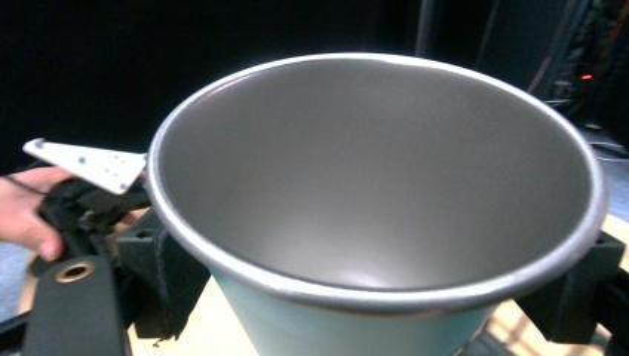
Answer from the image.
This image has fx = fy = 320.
1. Measure how far the point at (522, 54) and the point at (613, 64) are from each other. In m, please.
0.70 meters
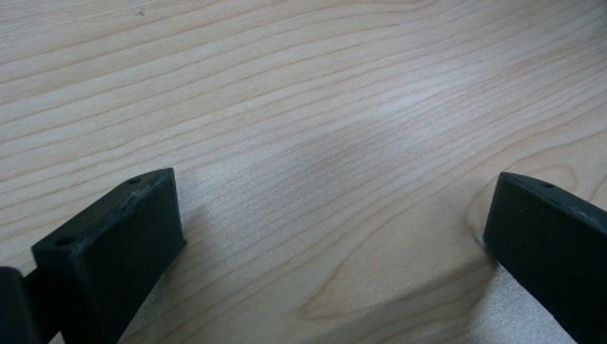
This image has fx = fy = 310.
2. Measure how far the point at (135, 111) and the point at (287, 284) are from each other. In m, please.
0.08 meters
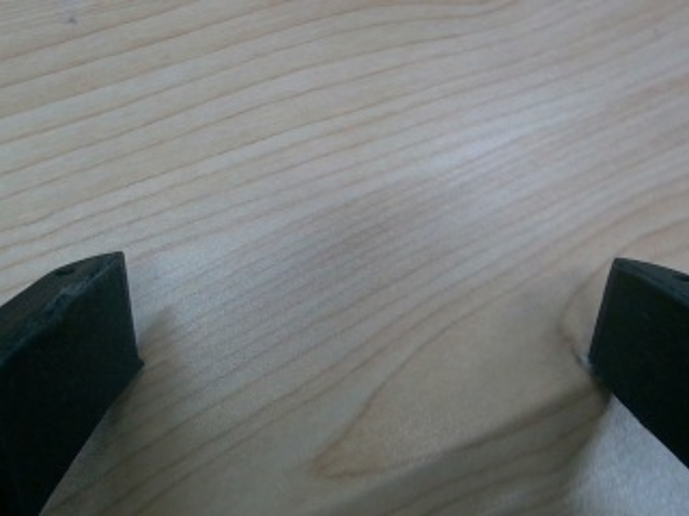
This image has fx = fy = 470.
3. Measure how far the point at (405, 271) and the point at (425, 364) are from each other. In m, please.
0.02 meters
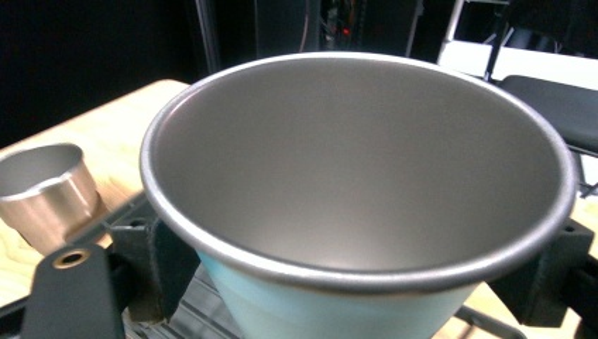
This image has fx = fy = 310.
4. Measure how far the point at (553, 84) and the point at (470, 47) are from each other. In m, please.
0.67 meters
